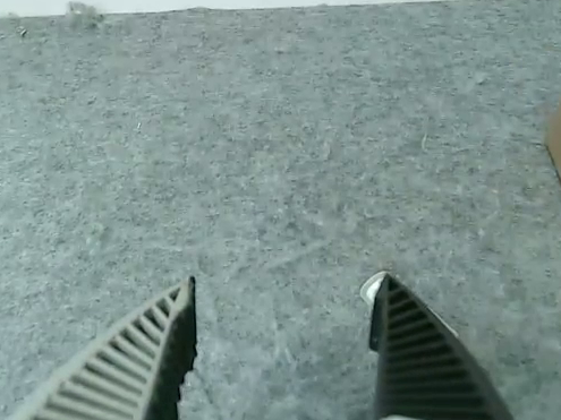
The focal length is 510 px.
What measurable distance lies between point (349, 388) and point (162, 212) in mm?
120

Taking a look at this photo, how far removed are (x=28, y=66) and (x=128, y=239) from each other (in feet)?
0.55

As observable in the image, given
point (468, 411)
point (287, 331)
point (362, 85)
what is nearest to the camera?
point (468, 411)

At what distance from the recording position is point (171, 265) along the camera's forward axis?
0.763ft

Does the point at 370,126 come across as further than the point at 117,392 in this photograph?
Yes

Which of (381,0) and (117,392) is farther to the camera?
(381,0)

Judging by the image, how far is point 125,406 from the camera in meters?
0.08

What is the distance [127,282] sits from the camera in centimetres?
22.8

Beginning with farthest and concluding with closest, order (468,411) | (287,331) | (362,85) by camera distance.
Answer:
(362,85)
(287,331)
(468,411)

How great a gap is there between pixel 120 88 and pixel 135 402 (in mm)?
260

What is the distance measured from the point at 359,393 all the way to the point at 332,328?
0.089 feet

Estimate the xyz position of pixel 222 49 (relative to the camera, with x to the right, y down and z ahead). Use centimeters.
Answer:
(-3.8, -10.4, 33.0)

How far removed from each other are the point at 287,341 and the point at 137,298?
0.07 metres

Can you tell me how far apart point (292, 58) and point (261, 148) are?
82 millimetres

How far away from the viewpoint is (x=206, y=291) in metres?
0.23

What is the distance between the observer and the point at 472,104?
0.29 meters

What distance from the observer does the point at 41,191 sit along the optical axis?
0.26m

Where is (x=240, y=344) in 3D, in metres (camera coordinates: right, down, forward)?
(-0.016, 0.056, 0.211)

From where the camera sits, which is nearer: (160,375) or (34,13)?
(160,375)

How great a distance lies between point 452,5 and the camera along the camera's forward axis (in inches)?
13.89

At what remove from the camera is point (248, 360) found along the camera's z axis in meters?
0.21

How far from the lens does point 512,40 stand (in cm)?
32.9

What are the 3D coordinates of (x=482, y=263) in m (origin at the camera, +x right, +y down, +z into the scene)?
(0.088, 0.023, 0.231)
